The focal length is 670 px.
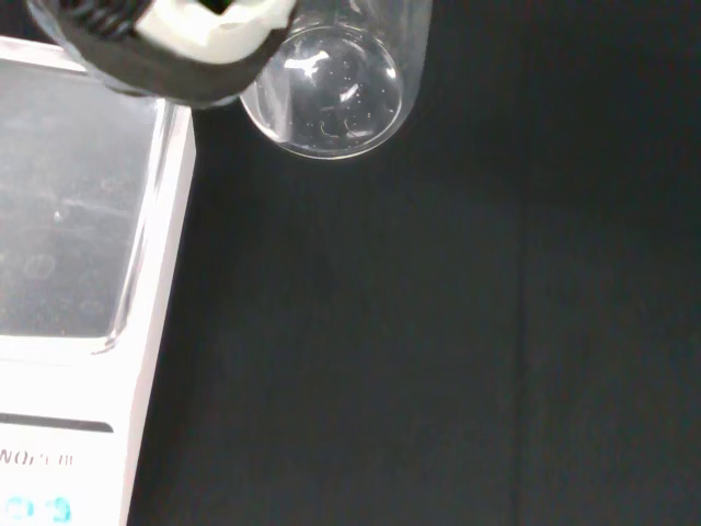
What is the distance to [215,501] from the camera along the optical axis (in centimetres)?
34.3

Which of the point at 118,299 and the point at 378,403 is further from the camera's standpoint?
the point at 378,403

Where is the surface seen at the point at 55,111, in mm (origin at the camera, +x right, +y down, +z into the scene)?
(-150, -77, 339)

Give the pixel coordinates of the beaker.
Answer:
(334, 93)

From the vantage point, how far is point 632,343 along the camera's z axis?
413mm

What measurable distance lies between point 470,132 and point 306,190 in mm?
120

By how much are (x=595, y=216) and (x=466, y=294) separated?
0.108m

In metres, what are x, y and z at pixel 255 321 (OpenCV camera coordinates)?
(-0.055, 0.033, 0.377)

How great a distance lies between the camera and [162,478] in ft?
1.124

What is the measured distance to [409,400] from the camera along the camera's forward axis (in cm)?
37.8

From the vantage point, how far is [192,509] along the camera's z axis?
0.341m

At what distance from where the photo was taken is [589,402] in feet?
1.299

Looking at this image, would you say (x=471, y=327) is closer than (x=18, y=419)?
No

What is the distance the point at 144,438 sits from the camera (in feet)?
1.141

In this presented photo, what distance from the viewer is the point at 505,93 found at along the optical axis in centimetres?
46.1

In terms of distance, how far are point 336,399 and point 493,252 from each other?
0.135 m

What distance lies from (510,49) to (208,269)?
0.865ft

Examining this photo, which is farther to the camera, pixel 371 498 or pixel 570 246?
pixel 570 246
